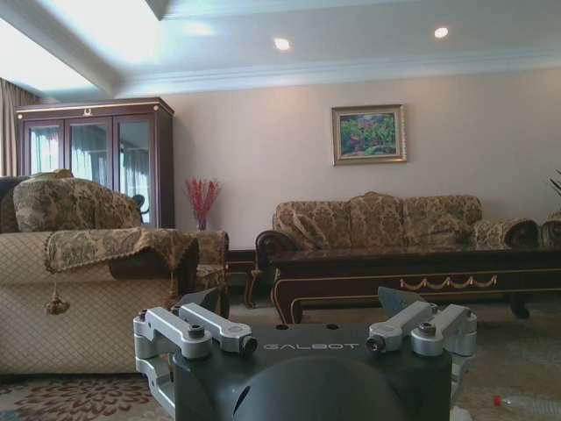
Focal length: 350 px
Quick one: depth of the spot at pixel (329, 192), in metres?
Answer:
3.604 m.
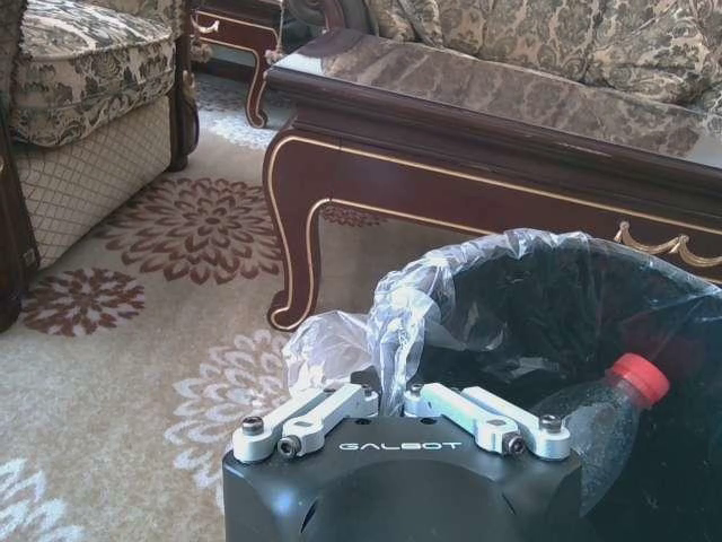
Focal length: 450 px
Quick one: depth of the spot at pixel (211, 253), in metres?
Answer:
1.060 m.
